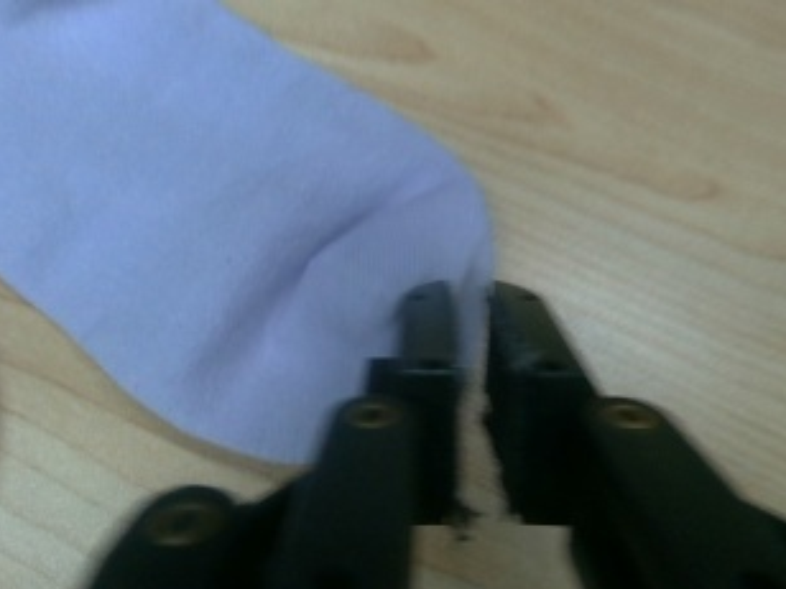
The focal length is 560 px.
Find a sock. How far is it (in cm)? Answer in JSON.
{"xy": [192, 195], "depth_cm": 11.0}
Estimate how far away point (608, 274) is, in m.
0.136
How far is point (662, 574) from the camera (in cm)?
5.0
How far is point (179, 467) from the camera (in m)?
0.114
